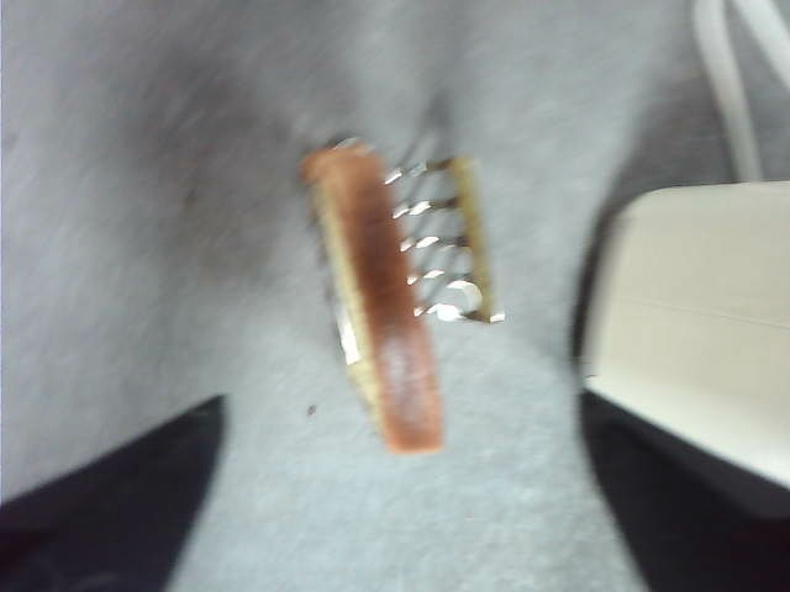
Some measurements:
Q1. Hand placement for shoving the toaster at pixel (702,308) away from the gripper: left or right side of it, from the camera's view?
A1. left

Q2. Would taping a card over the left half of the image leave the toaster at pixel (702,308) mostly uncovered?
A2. yes

